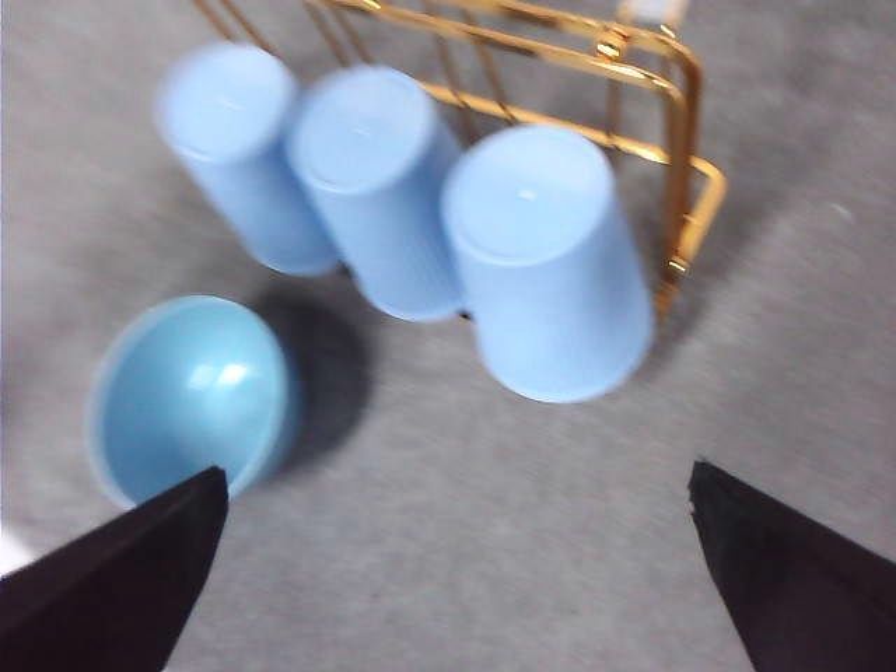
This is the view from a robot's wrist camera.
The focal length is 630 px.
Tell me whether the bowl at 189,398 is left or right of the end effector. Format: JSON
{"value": "left"}

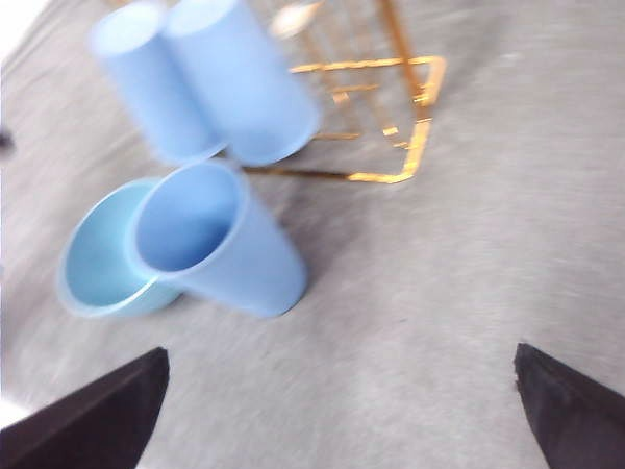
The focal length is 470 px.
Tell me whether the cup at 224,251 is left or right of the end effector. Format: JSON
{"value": "left"}

